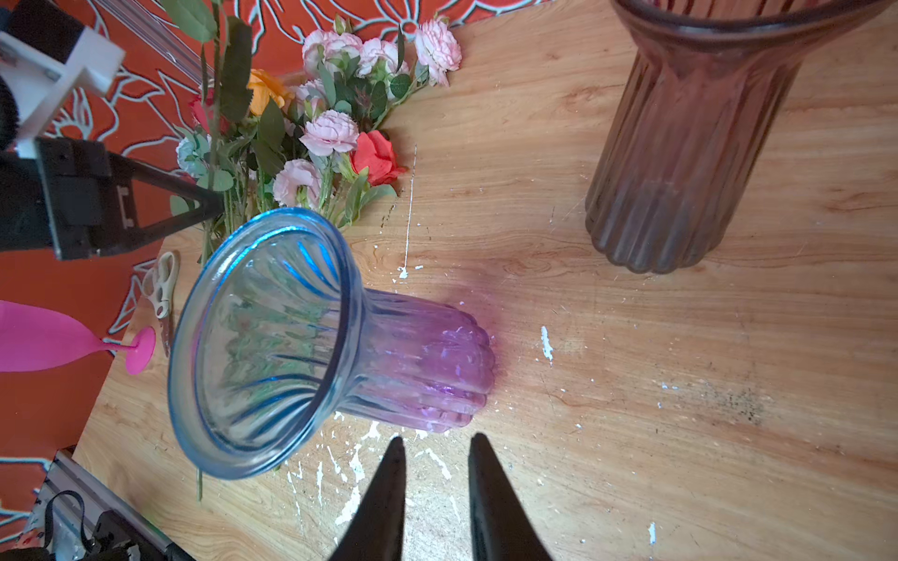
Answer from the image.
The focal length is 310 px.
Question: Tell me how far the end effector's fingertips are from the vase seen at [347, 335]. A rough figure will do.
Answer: 5cm

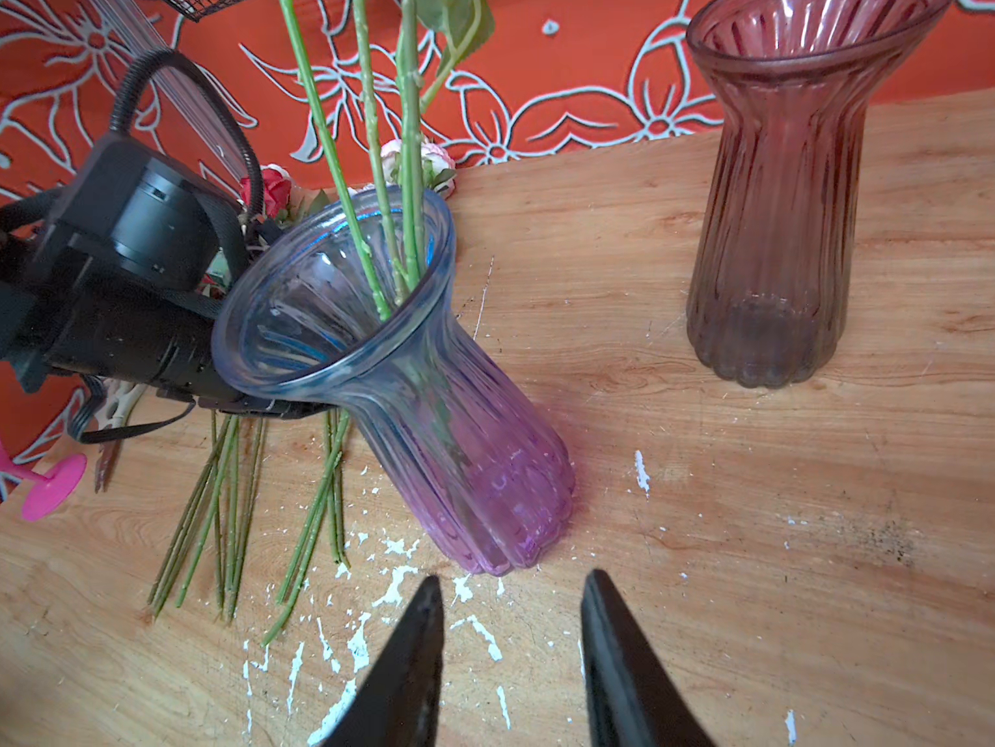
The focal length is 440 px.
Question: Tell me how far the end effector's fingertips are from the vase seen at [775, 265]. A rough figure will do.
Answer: 23cm

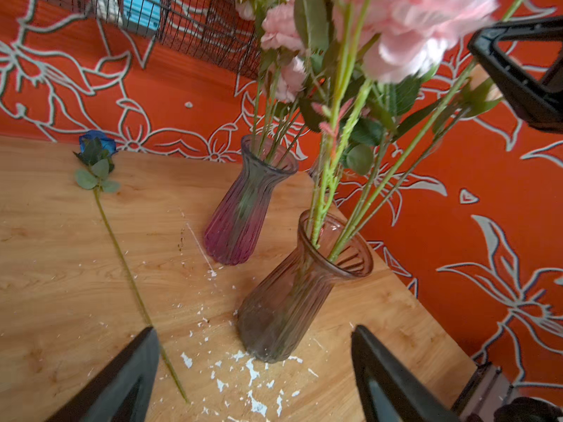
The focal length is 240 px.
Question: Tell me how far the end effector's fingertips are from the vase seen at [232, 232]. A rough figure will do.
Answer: 33cm

